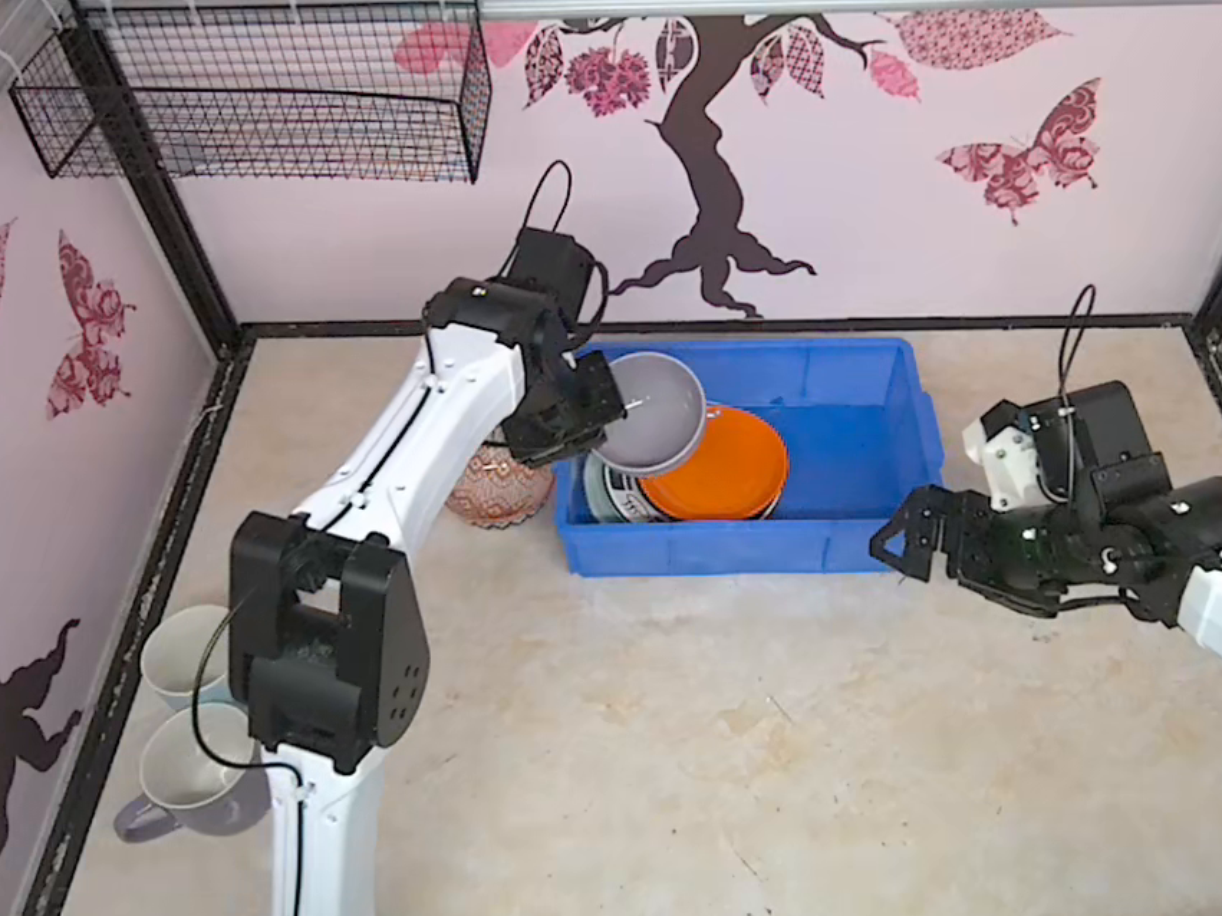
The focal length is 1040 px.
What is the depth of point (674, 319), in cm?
124.7
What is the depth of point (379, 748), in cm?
58.3
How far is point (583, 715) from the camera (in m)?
0.935
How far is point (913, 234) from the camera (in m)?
1.210
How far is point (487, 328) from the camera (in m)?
0.672
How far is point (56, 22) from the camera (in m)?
0.886
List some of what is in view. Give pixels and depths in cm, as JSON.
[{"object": "black wire basket", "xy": [105, 95], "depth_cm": 97.7}]
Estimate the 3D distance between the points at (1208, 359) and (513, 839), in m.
0.963
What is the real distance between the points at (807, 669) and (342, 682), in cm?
51.3
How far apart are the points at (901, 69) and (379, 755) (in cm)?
80.7
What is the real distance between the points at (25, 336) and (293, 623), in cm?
45.9
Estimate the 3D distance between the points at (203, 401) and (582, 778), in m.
0.668
